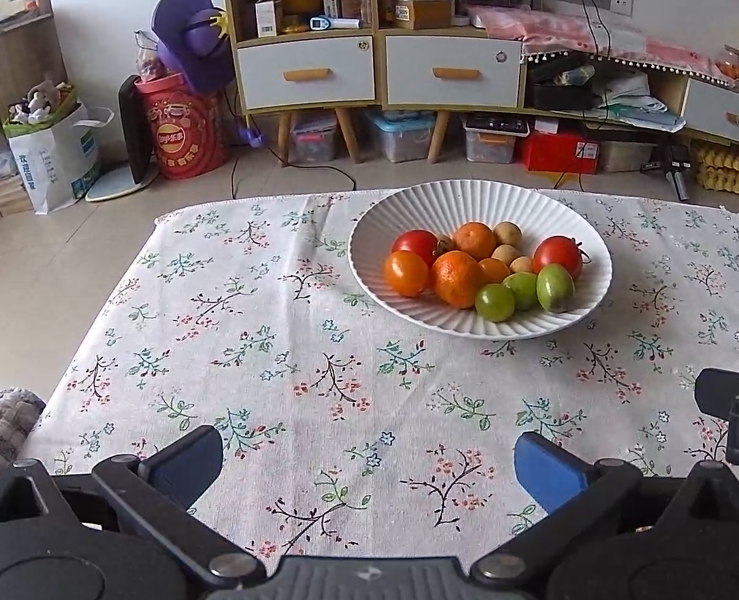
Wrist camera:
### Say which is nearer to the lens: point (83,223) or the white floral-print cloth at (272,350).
the white floral-print cloth at (272,350)

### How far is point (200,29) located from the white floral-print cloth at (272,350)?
about 114.7 cm

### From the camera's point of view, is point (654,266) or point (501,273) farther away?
point (654,266)

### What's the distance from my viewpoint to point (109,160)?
about 145.5 cm

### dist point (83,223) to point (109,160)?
about 37.6 cm

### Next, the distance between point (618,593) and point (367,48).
about 123.0 cm

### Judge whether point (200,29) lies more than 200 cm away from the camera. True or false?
false

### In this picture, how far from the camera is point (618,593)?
about 4.3 cm

